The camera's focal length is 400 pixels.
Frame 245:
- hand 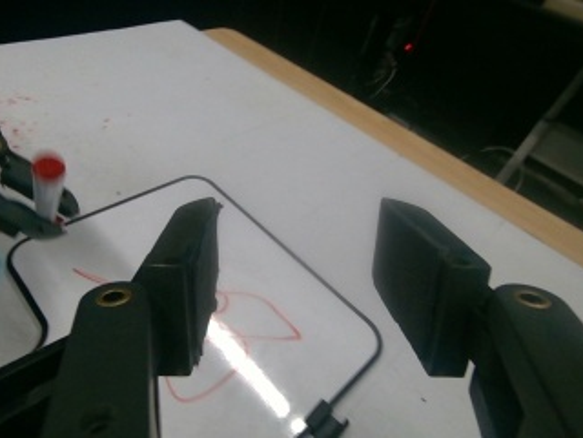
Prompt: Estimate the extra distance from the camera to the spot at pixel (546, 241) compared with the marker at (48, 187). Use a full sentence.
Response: Taking the marker at (48, 187) as the reference, the spot at pixel (546, 241) is farther away by 27.3 centimeters.

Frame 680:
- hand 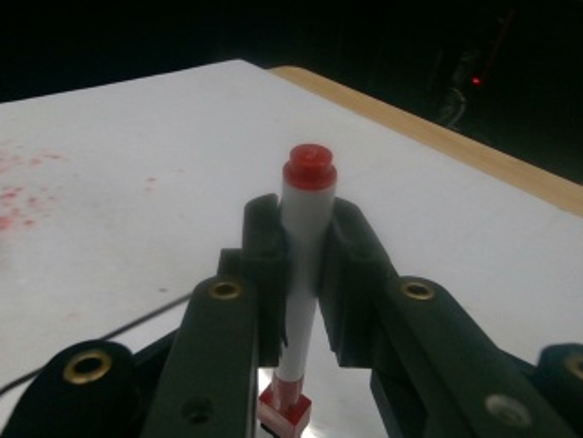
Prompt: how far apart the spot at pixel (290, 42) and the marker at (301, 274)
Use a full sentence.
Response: Taking depth into account, the spot at pixel (290, 42) and the marker at (301, 274) are 116.5 centimeters apart.

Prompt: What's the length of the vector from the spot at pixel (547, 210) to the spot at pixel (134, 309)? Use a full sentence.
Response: As the crow flies, the spot at pixel (547, 210) to the spot at pixel (134, 309) is 29.4 centimeters.

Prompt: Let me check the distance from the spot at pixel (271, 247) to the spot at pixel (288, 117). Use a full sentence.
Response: The spot at pixel (288, 117) lies at a distance from the spot at pixel (271, 247) of about 32.3 centimeters.

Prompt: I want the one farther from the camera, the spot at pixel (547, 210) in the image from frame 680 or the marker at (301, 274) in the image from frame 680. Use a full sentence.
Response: Checking the spot at pixel (547, 210) in the image from frame 680 against the marker at (301, 274) in the image from frame 680, the farther from the camera turns out to be the spot at pixel (547, 210) in the image from frame 680.

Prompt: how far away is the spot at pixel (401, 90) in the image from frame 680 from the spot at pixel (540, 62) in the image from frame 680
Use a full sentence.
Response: Going straight from the spot at pixel (540, 62) in the image from frame 680 to the spot at pixel (401, 90) in the image from frame 680 covers 51.0 centimeters.

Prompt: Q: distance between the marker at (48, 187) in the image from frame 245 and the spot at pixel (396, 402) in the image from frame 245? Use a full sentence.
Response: Between the marker at (48, 187) in the image from frame 245 and the spot at pixel (396, 402) in the image from frame 245, the distance is 21.3 centimeters.

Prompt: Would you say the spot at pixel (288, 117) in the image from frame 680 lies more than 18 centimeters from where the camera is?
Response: yes

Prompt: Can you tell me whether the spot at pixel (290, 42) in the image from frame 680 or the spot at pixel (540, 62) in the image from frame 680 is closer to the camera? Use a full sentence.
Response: Between the spot at pixel (290, 42) in the image from frame 680 and the spot at pixel (540, 62) in the image from frame 680, the lens is nearest to the spot at pixel (290, 42) in the image from frame 680.

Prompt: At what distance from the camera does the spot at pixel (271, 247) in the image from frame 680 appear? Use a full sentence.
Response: Along the camera's viewing axis, the spot at pixel (271, 247) in the image from frame 680 is 7.9 centimeters out.

